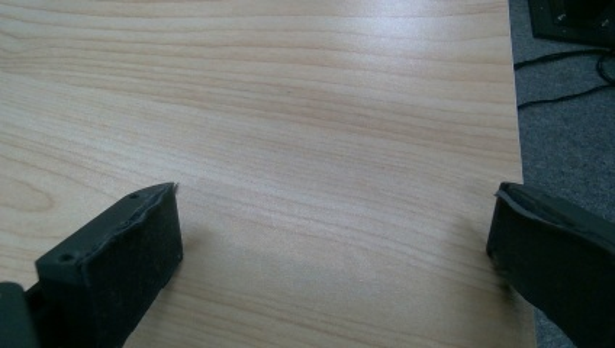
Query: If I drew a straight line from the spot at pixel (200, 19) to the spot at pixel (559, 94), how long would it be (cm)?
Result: 123.5
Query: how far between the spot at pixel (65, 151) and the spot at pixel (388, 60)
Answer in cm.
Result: 12.9
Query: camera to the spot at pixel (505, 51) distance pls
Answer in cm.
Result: 13.4
